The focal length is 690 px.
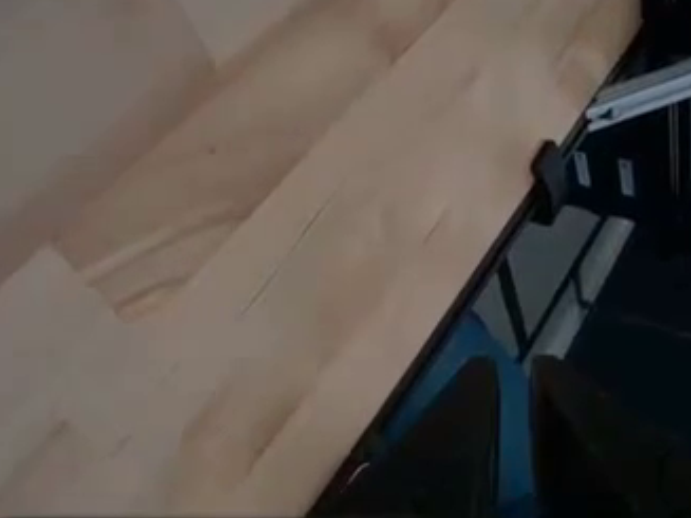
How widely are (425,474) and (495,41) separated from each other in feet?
1.116

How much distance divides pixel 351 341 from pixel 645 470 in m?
0.278

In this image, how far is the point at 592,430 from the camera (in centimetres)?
7.4

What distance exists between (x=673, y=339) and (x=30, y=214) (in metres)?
2.914

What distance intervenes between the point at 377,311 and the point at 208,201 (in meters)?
0.122

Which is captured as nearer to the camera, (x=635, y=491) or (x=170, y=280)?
(x=635, y=491)

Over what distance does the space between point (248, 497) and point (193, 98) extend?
175mm

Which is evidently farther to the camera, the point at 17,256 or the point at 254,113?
the point at 254,113

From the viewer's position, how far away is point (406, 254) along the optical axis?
14.00 inches

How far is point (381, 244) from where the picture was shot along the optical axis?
338mm

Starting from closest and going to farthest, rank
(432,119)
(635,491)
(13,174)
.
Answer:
1. (635,491)
2. (13,174)
3. (432,119)

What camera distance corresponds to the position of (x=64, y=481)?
0.243 metres

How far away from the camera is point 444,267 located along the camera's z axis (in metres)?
0.387

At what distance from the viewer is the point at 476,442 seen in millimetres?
72

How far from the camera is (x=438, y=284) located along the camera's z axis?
38.6 centimetres

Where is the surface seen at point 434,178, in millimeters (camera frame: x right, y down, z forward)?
(47, -42, 356)

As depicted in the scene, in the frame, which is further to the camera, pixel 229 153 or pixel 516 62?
pixel 516 62

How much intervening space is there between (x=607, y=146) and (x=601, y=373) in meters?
2.318

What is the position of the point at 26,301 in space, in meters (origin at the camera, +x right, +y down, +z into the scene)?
(-0.093, 0.013, 0.219)

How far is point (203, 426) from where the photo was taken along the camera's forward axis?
28.2 cm

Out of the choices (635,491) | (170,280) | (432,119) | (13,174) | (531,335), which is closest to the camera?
(635,491)

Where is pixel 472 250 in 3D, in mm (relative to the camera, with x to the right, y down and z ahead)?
(77, -5, 406)

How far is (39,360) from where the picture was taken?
0.226 metres
